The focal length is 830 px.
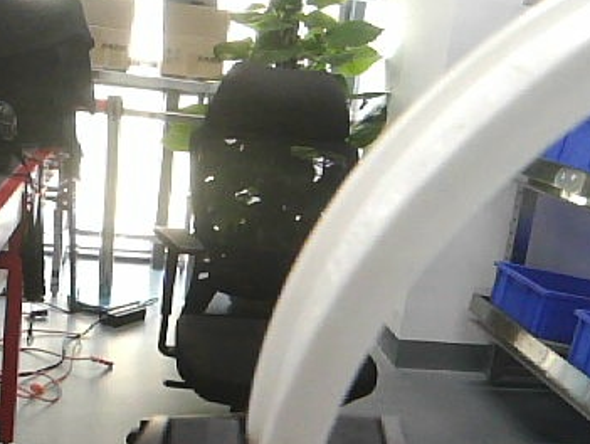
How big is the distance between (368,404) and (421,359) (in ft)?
1.417

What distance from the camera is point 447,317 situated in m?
3.098

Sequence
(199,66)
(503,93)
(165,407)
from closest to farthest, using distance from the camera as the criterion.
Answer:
(503,93)
(165,407)
(199,66)

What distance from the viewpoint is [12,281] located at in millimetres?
2088

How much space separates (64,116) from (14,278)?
1.783 ft

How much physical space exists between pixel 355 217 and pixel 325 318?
0.040ft

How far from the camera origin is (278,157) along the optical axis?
8.502 feet

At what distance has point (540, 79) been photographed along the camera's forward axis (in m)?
0.081

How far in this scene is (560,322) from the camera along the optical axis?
8.519 feet

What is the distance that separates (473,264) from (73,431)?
5.008 ft

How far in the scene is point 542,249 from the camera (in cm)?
313.5

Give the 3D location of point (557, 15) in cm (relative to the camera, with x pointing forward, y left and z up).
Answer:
(8.9, -2.7, 2.1)

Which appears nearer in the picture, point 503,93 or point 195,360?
point 503,93

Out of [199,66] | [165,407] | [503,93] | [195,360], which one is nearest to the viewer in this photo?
[503,93]

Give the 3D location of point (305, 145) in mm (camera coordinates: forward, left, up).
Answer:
(2364, -29, 217)

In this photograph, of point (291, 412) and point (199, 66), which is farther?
point (199, 66)

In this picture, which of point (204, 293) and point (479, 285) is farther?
point (479, 285)

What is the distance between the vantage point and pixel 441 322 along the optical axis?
3.098 m

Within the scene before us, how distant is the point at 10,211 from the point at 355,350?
1.851m

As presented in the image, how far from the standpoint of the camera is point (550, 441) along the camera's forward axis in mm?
2705

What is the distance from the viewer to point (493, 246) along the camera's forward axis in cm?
304.1

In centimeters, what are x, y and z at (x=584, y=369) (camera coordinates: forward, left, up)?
(237.6, -81.0, -41.4)
